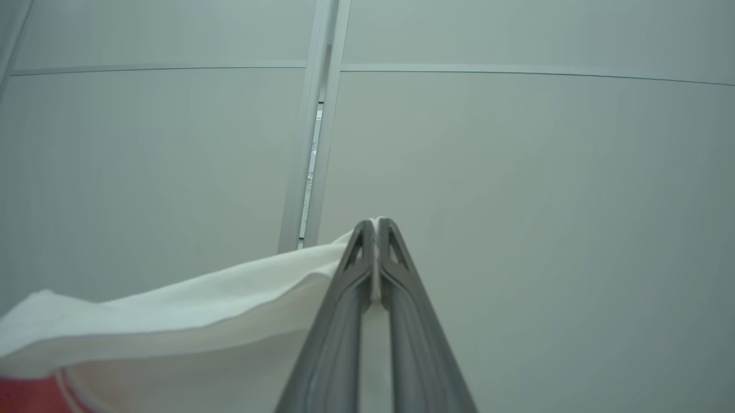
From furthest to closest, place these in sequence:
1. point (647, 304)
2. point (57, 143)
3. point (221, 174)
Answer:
point (57, 143)
point (221, 174)
point (647, 304)

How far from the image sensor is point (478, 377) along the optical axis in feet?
1.520

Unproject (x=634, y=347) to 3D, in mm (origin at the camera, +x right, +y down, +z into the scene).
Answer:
(425, 226, 431)

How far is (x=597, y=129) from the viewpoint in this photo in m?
0.475

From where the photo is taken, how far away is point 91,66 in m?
0.675

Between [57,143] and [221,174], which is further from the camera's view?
[57,143]

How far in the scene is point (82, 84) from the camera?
0.675 metres

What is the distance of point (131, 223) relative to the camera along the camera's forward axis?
612 millimetres

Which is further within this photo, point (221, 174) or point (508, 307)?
point (221, 174)

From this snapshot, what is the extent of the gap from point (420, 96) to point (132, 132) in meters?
0.647

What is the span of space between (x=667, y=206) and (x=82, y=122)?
48.00 inches

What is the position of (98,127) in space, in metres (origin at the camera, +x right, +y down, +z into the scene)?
(-0.640, -0.188, 0.652)

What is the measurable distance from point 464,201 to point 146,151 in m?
0.690

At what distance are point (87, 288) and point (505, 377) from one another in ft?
2.882

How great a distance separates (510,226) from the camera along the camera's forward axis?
1.583ft

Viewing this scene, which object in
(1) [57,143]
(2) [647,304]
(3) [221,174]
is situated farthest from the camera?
(1) [57,143]

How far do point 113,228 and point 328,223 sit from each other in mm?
498

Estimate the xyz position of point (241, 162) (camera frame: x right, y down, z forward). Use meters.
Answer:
(-0.262, -0.091, 0.592)

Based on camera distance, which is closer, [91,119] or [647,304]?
[647,304]

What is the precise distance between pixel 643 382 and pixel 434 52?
0.654 m

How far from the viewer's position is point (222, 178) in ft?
1.947

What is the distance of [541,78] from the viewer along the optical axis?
49.8cm

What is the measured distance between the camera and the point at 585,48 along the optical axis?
48.8cm
